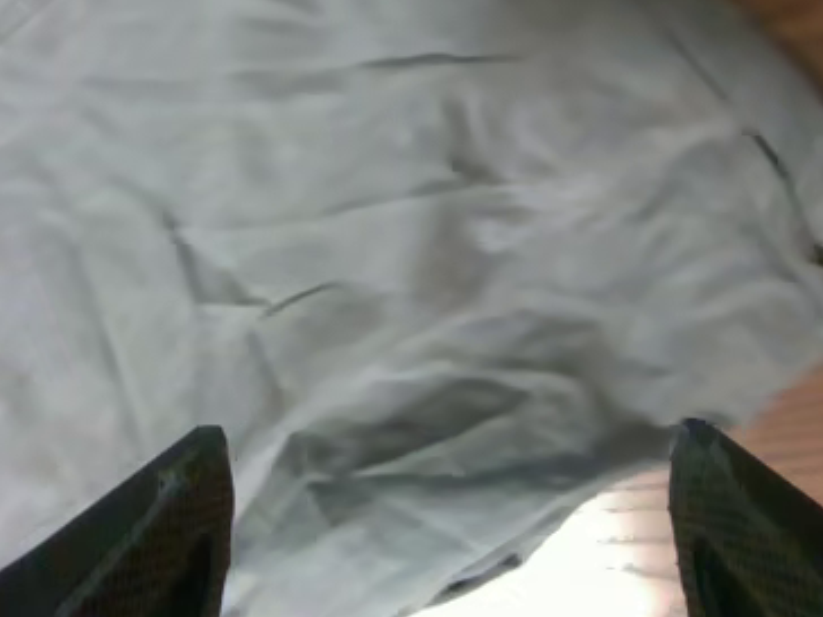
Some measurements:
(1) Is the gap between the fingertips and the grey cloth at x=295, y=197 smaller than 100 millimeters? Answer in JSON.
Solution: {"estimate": false}
